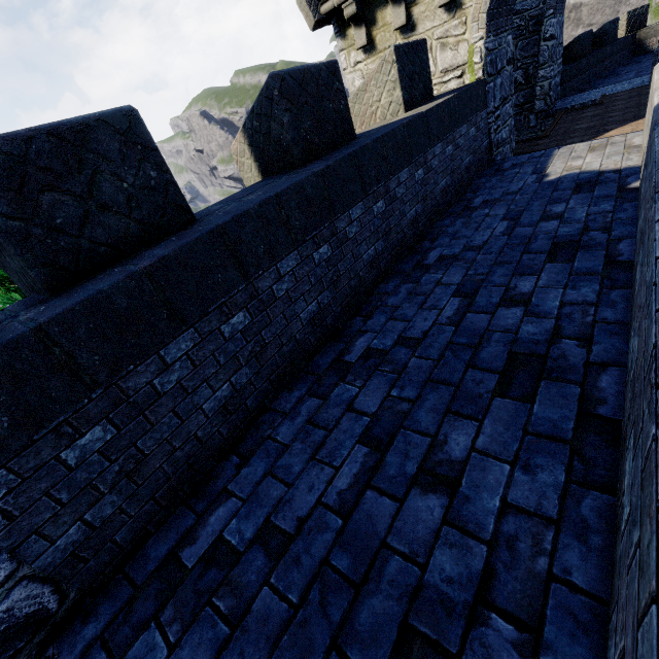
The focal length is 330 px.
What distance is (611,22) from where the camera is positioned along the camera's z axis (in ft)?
49.4

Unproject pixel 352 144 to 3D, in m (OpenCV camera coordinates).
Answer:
(0.30, -2.43, 4.32)

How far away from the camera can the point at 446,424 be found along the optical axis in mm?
2471

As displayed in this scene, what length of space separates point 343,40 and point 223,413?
9.46 meters

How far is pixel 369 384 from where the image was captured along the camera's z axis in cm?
307

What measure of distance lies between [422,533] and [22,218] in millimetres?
3290

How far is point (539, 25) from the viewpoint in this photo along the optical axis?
453 inches

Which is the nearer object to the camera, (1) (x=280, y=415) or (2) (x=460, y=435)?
(2) (x=460, y=435)

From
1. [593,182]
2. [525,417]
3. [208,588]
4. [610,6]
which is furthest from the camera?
[610,6]

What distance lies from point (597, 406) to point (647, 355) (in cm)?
98

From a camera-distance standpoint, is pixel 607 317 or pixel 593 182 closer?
pixel 607 317

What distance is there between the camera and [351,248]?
405 cm

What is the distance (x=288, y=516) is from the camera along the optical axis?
229 cm

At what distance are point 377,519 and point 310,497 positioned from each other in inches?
20.2

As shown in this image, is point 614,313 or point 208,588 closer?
point 208,588

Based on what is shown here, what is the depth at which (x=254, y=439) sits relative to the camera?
9.82 feet

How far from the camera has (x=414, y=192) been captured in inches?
201

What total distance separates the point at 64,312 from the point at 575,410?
332 cm

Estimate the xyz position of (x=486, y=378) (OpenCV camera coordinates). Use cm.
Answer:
(129, 40, 270)

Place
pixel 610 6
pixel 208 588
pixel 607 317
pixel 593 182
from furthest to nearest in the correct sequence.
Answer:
pixel 610 6, pixel 593 182, pixel 607 317, pixel 208 588

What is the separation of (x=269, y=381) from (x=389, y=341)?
1.32 m

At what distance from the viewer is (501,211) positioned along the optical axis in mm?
5301

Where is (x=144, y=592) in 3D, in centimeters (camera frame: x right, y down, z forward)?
(-123, 175, 219)
